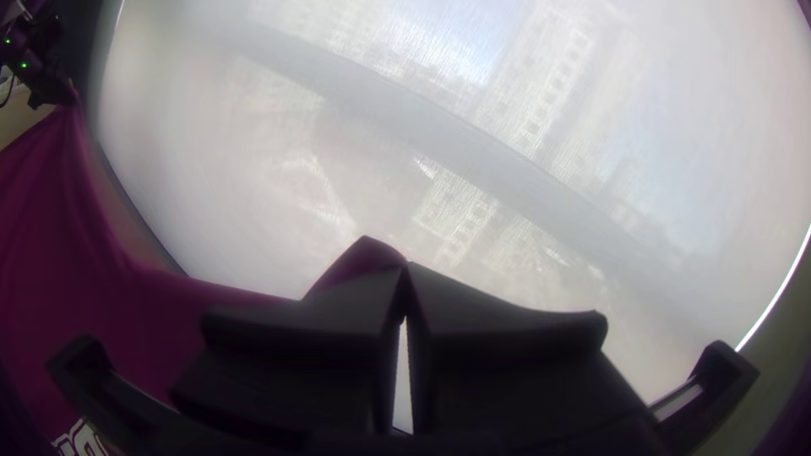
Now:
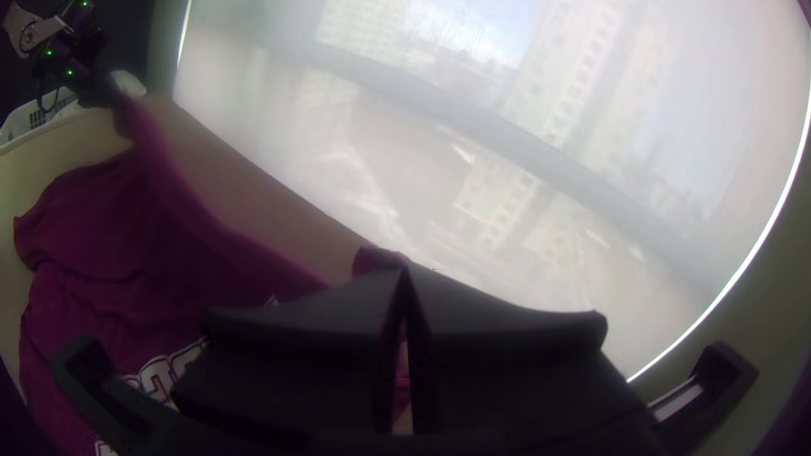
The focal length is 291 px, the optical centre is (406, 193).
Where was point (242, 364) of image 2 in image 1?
on the gripper
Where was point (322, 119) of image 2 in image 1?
[223, 117]
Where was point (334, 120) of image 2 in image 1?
[236, 118]
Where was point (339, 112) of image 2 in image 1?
[242, 107]
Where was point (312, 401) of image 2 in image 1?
on the gripper
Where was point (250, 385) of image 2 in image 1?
on the gripper
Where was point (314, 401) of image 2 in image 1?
on the gripper
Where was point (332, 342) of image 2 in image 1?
on the gripper
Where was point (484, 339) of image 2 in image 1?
on the gripper
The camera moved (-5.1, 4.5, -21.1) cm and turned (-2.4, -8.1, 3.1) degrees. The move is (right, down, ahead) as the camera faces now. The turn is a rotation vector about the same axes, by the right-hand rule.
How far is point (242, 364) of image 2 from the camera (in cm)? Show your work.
In image 1: it moves with the camera, so can't triangulate
Depth by eye ≈ 3.5 cm
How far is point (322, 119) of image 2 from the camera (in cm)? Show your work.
In image 1: (223, 117)
Lens distortion: too large to triangulate
Depth by eye ≈ 63.3 cm
